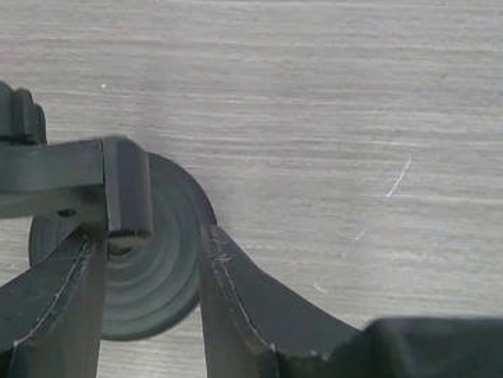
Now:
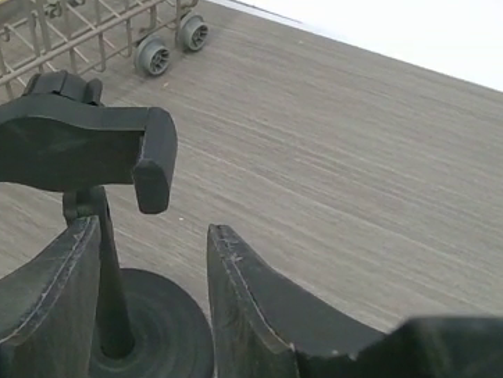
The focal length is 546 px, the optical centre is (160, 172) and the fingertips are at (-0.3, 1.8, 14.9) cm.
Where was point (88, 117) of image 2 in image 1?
[31, 174]
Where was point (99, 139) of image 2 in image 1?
[48, 193]
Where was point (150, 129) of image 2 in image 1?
[110, 179]
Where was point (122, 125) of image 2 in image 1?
[75, 178]
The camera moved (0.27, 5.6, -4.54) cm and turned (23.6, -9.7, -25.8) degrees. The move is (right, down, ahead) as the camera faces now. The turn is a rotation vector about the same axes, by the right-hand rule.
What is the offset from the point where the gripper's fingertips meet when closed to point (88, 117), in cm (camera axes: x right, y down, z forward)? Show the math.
In image 1: (31, 174)
Lens distortion: small
With the camera's turn undone = (31, 174) rotated by (-23.6, 9.7, 25.8) degrees = (79, 361)
Disparity in y = 361 − 117 = 244 px
Pixels from centre = 361 − 172 = 189 px
Depth = (focal length × move down − pixels from centre × move ahead) / disparity = (546 × 5.6 − 189 × (-4.54)) / 244 = (3057.6 − (-858.06)) / 244 = 3915.66 / 244 = 16.0 cm
Right of the camera = (x − centre x) × depth / focal length = (88 − 160) × 16.0 / 546 = -2.1 cm
Down from the camera = (y − centre y) × depth / focal length = (117 − 172) × 16.0 / 546 = -1.6 cm
From the fingertips = (right, down, depth) − fingertips = (-2.1, -1.6, 16.0) − (-0.3, 1.8, 14.9) = (-1.8, -3.4, 1.1) cm
Between the fingers? no
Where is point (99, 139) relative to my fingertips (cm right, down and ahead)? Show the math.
In image 1: (48, 193)
Lens distortion: small
With the camera's turn undone = (48, 193) rotated by (-23.6, 9.7, 25.8) degrees = (84, 389)
Disparity in y = 389 − 139 = 250 px
Pixels from centre = 389 − 172 = 217 px
Depth = (focal length × move down − pixels from centre × move ahead) / disparity = (546 × 5.6 − 217 × (-4.54)) / 250 = (3057.6 − (-985.18)) / 250 = 4042.78 / 250 = 16.2 cm
Right of the camera = (x − centre x) × depth / focal length = (99 − 160) × 16.2 / 546 = -1.8 cm
Down from the camera = (y − centre y) × depth / focal length = (139 − 172) × 16.2 / 546 = -1.0 cm
From the fingertips = (right, down, depth) − fingertips = (-1.8, -1.0, 16.2) − (-0.3, 1.8, 14.9) = (-1.5, -2.8, 1.3) cm
Between the fingers? no
